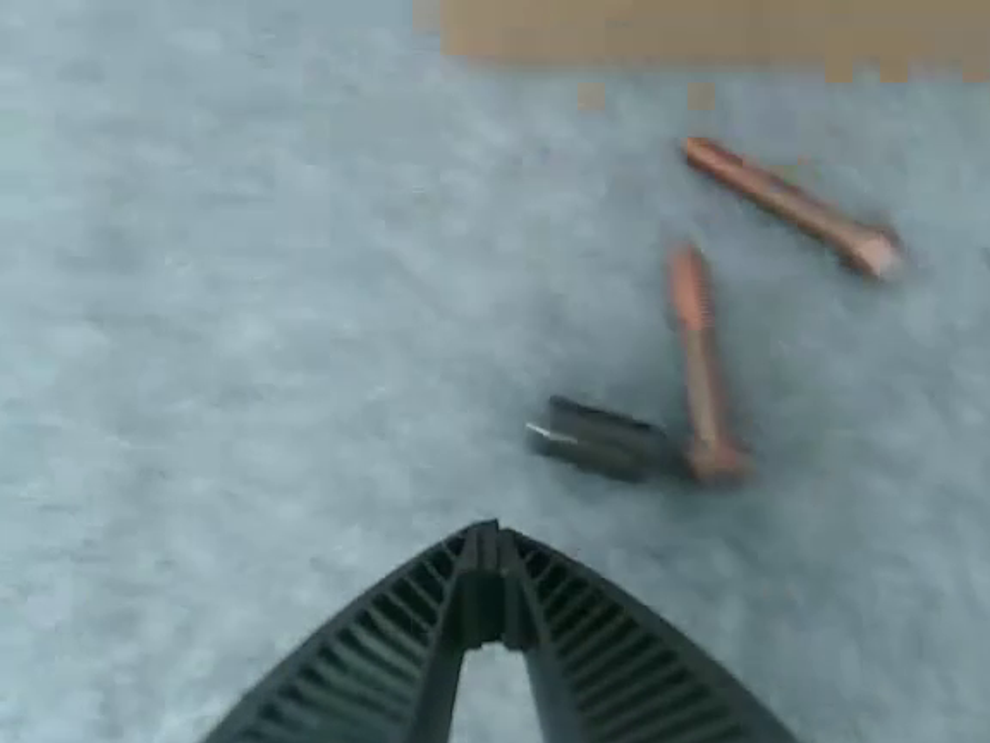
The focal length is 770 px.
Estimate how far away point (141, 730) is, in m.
0.22
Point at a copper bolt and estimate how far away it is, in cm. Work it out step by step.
Position in the image: (868, 248)
Edges: (685, 156), (900, 264)
Apparent span = √((900 − 685)² + (264 − 156)²) = 241 px
True span ≈ 7.4 cm
Depth = focal length × true span ÷ apparent span = 770 × 7.4 ÷ 241 = 23.6 cm
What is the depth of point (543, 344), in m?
0.24
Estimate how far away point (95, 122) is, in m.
0.27
